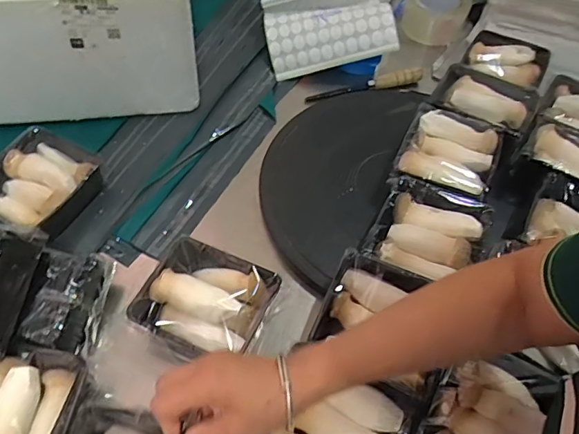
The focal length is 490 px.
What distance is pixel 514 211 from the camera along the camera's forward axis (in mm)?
669

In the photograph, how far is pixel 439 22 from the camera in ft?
2.918

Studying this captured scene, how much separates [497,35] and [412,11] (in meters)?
0.152

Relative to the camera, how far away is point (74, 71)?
67.6 centimetres

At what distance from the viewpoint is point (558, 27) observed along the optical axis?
81.1cm

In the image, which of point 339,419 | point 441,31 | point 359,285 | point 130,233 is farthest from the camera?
point 441,31

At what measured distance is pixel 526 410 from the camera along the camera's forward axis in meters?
0.483

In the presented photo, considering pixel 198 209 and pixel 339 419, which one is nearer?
pixel 339 419

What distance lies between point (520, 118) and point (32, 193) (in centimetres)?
67.8

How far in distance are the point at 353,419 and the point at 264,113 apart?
0.493 meters

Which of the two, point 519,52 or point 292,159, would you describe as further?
point 519,52

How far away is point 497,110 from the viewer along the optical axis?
2.325ft

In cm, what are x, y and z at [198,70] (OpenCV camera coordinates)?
(-15.7, -25.3, 84.2)

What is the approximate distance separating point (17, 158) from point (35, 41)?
15.4 cm

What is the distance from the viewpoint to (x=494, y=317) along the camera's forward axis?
39.7 cm

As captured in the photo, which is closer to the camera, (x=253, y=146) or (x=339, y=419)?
(x=339, y=419)

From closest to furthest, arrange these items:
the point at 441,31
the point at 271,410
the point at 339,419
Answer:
the point at 271,410 → the point at 339,419 → the point at 441,31

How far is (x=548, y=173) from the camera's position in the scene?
0.633 m

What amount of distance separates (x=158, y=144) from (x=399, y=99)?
1.278 ft

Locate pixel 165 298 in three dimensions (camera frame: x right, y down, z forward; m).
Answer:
(-0.140, 0.093, 0.552)

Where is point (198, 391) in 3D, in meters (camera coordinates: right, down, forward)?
(-0.072, 0.138, 0.386)

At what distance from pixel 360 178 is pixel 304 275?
0.172 m

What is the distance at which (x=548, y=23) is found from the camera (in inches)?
31.94
